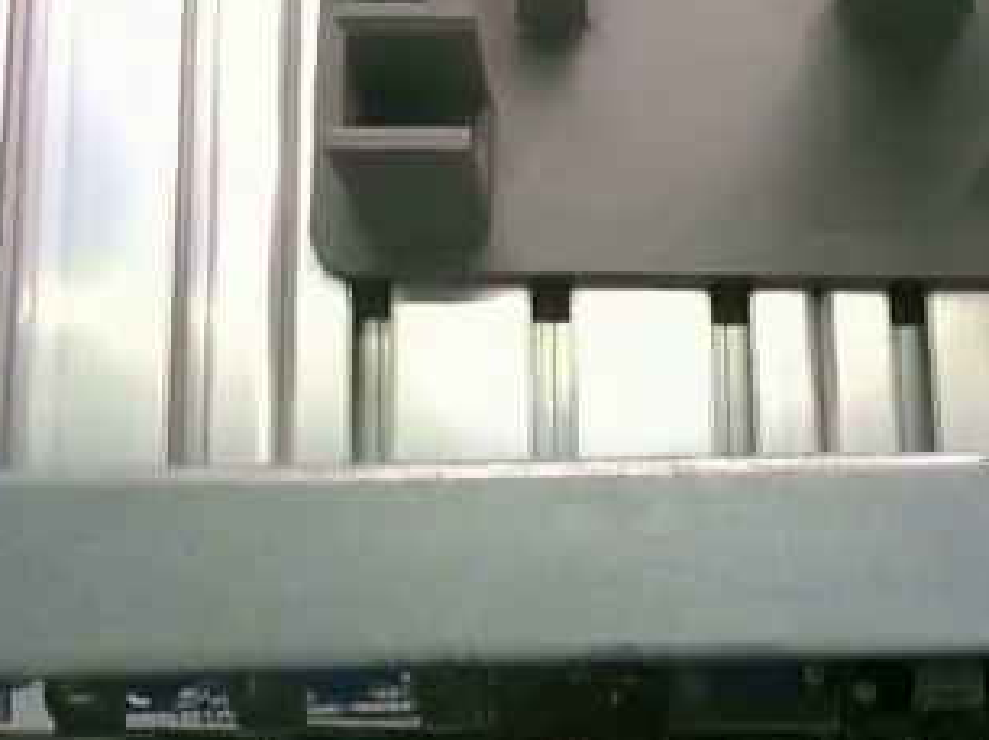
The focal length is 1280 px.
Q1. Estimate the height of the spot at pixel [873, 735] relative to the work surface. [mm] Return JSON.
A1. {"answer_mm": 20}

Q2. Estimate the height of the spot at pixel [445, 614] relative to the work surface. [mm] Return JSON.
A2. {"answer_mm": 170}

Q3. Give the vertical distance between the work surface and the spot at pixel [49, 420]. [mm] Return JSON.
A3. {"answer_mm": 0}

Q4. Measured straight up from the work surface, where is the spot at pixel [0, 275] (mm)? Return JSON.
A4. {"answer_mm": 0}

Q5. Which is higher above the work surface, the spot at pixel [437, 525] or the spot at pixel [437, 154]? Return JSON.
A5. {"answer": "spot at pixel [437, 525]"}

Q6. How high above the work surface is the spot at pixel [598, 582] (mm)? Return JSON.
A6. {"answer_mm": 170}

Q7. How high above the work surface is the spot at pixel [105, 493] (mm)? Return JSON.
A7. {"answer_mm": 170}

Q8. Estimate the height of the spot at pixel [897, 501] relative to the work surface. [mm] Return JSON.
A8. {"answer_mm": 170}

